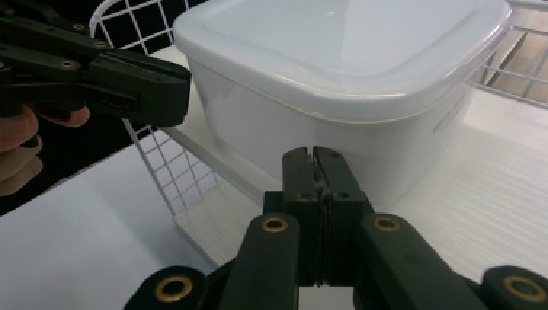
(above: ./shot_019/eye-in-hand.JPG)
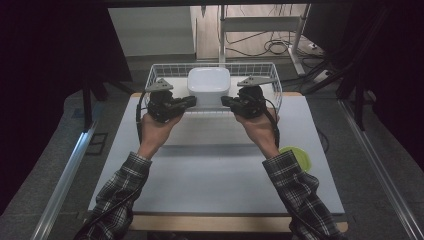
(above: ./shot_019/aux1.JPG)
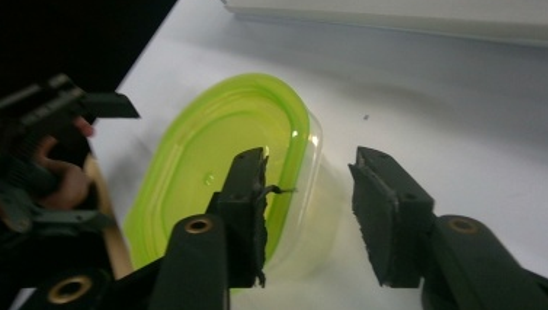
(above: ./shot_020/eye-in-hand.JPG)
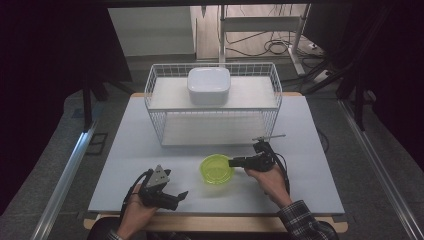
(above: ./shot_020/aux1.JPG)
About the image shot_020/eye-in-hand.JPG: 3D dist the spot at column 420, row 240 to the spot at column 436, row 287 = 0.01 m
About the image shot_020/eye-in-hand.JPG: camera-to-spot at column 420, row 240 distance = 0.07 m
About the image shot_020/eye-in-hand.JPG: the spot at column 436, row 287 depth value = 0.07 m
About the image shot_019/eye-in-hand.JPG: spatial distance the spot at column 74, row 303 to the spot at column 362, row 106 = 0.38 m
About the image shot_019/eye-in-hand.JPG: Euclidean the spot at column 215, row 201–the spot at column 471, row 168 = 0.30 m
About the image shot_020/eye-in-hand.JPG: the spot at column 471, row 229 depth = 0.07 m
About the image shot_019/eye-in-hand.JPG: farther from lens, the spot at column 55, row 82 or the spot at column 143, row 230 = the spot at column 143, row 230
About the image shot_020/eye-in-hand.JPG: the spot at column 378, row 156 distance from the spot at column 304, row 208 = 0.08 m
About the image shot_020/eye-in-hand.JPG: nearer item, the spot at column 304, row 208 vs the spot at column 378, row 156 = the spot at column 378, row 156
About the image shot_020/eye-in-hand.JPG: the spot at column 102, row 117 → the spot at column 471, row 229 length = 0.27 m
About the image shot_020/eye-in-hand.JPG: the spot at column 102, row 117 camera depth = 0.26 m
